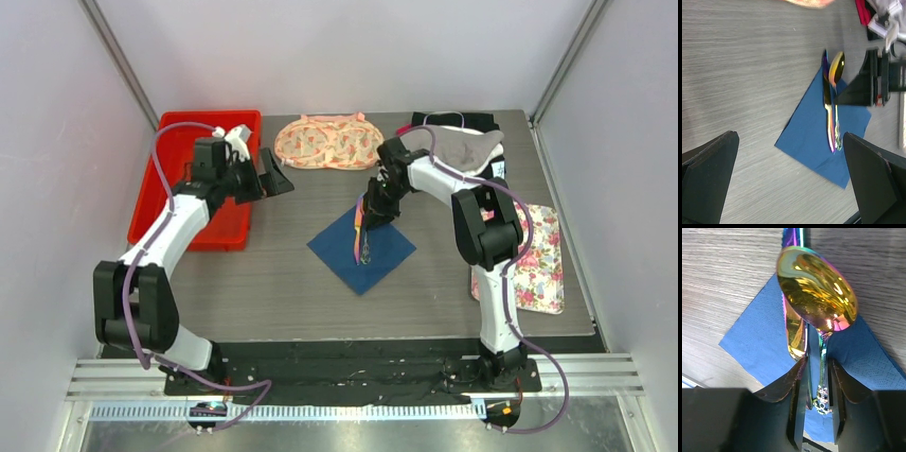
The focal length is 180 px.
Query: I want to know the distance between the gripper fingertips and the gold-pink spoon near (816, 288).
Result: approx 75 mm
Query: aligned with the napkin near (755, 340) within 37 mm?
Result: no
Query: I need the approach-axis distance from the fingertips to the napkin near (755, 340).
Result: 36 mm ahead.
